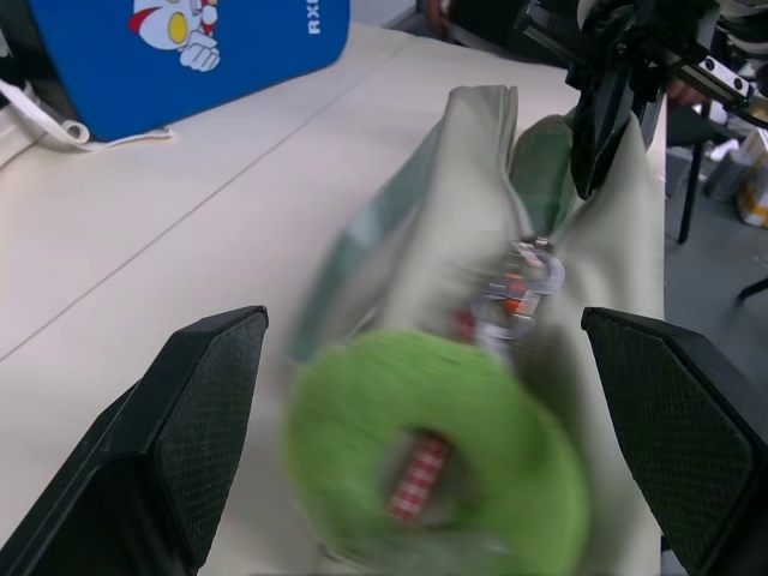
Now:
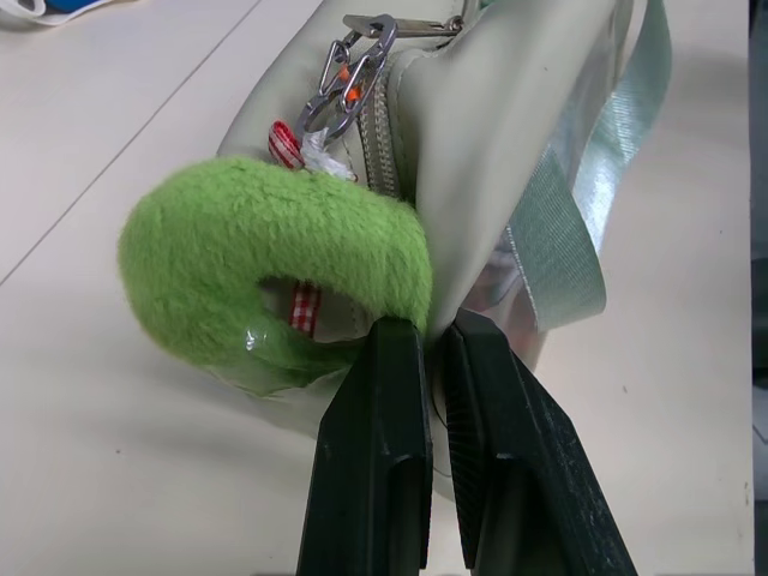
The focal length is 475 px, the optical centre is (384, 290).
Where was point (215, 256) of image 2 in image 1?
moved
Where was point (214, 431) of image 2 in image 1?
hidden
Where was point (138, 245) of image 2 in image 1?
moved
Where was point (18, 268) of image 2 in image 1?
[11, 359]
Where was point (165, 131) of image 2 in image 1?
[171, 251]
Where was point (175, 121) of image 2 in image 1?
[182, 243]
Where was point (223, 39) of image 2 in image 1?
[235, 178]
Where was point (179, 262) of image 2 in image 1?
moved
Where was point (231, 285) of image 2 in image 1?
moved
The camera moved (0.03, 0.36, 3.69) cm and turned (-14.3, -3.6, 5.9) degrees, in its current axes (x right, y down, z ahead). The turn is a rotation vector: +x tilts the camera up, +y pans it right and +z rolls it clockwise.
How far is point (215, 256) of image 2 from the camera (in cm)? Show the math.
Same point in image 1: it moved, so can't triangulate
Depth by eye ≈ 7.8 cm
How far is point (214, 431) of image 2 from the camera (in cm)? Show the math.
Same point in image 1: hidden, so can't triangulate
Depth by eye ≈ 20.6 cm
